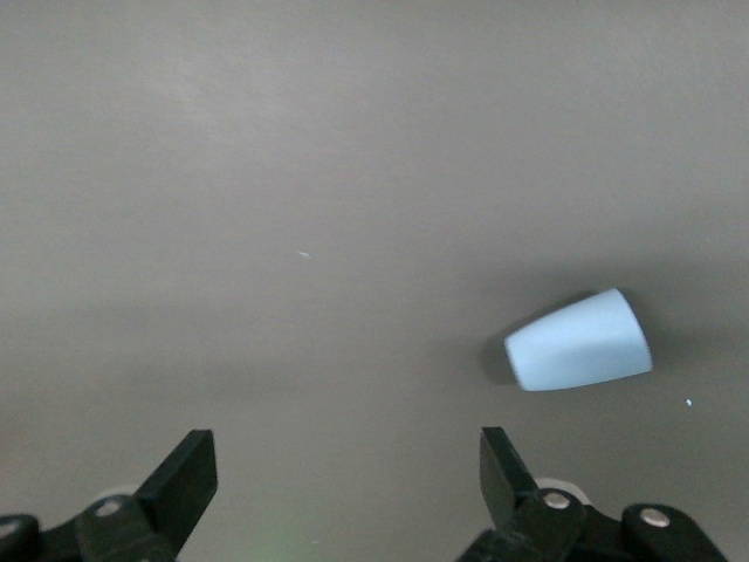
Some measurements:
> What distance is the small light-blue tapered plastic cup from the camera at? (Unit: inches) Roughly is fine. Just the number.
15
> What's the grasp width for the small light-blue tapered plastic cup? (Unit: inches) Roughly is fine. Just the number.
3
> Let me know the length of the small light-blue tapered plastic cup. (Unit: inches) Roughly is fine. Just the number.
4
